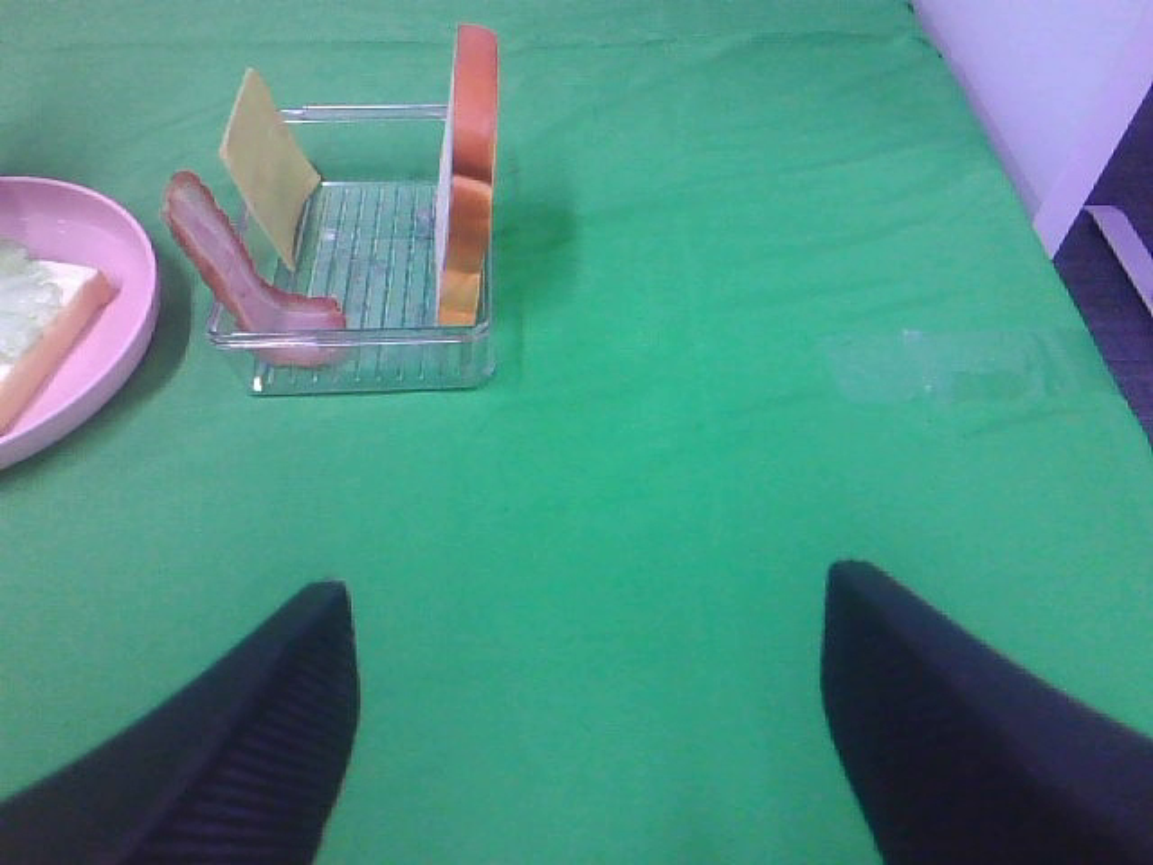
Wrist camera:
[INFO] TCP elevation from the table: 247 millimetres
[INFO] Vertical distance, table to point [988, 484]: 0 millimetres
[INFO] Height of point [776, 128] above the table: 0 millimetres
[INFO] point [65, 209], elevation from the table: 19 millimetres
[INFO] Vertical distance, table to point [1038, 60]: 53 millimetres
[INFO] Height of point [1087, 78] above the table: 71 millimetres
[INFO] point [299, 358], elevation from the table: 17 millimetres
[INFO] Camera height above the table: 360 millimetres
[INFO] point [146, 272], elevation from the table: 23 millimetres
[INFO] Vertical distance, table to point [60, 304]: 22 millimetres
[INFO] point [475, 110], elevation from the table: 126 millimetres
